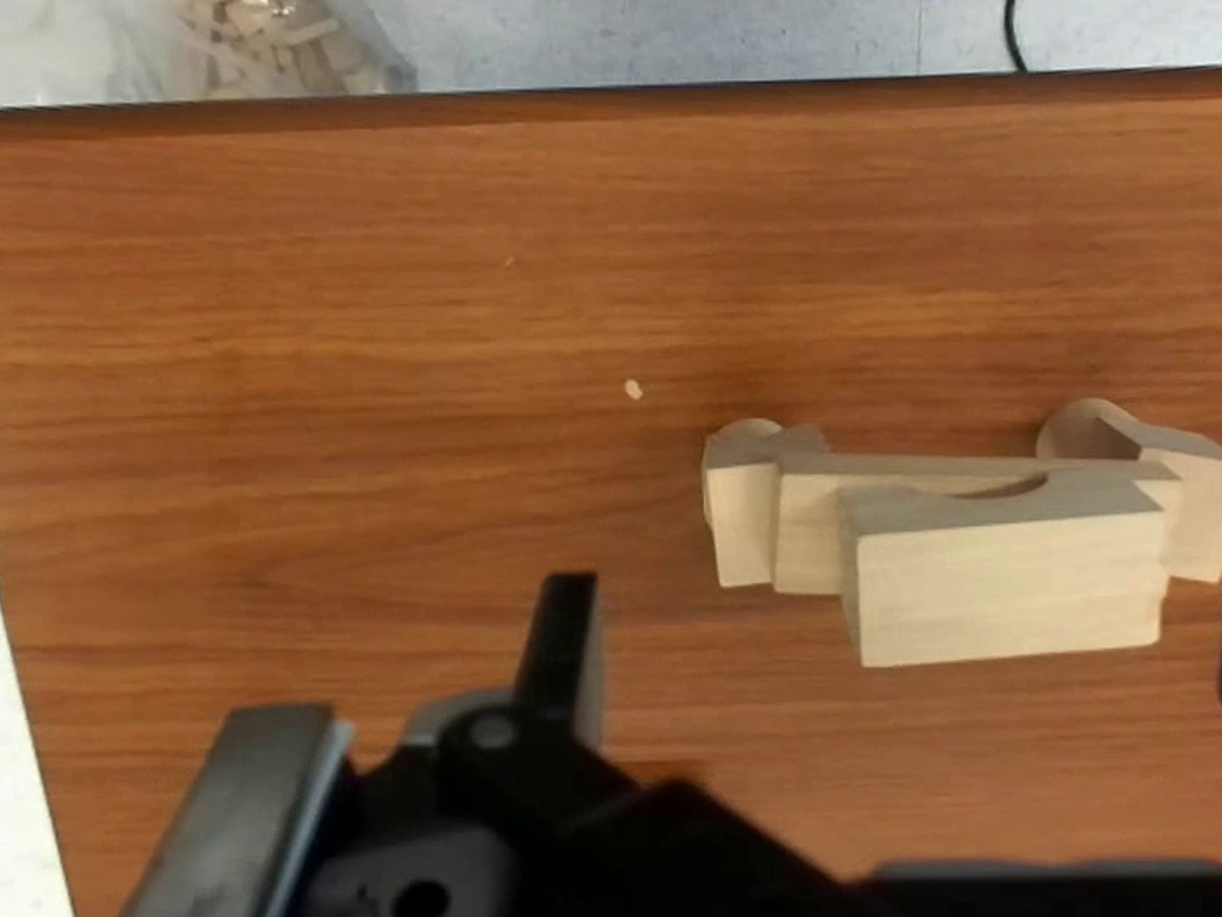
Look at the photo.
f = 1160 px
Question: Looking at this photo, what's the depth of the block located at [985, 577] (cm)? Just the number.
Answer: 26.0

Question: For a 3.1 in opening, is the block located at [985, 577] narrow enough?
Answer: Yes.

